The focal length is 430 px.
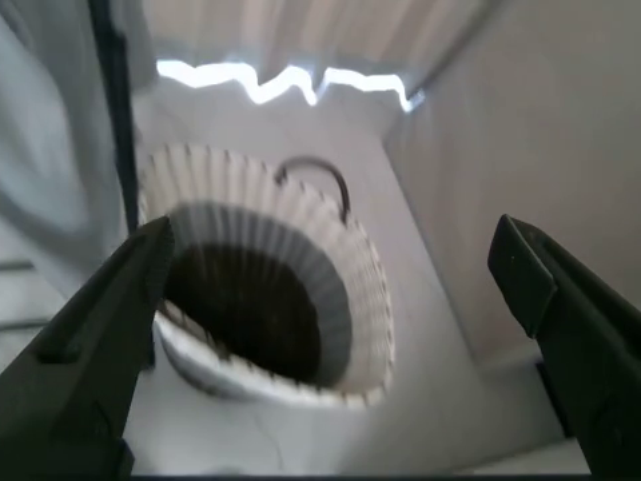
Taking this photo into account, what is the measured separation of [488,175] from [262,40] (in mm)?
800

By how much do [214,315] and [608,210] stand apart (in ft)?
2.986

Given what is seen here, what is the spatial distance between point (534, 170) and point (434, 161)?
379 mm

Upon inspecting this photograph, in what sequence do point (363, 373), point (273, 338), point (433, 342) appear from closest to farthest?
point (363, 373) < point (273, 338) < point (433, 342)

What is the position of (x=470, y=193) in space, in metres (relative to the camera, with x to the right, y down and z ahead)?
(0.451, -0.143, 1.326)

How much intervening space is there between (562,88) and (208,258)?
93.4cm

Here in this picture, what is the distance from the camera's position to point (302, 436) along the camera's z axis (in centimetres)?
102.8

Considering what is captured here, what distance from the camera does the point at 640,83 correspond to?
89.7cm

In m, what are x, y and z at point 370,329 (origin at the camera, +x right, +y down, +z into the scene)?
(0.088, 0.159, 0.778)

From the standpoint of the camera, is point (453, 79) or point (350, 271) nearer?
point (350, 271)

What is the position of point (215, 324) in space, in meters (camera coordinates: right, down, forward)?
(-0.243, 0.193, 0.985)

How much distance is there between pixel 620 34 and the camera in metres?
0.922

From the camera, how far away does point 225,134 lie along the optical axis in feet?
4.477

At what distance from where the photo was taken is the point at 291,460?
997mm

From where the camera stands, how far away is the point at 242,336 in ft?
3.236

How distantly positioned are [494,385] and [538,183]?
59.3 cm

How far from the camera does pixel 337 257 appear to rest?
33.51 inches

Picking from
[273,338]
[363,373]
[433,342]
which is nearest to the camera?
[363,373]

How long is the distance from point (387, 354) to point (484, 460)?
27.19 inches

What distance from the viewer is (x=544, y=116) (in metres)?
1.095

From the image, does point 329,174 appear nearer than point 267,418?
No

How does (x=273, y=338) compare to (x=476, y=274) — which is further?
(x=476, y=274)

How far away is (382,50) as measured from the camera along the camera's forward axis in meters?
1.514
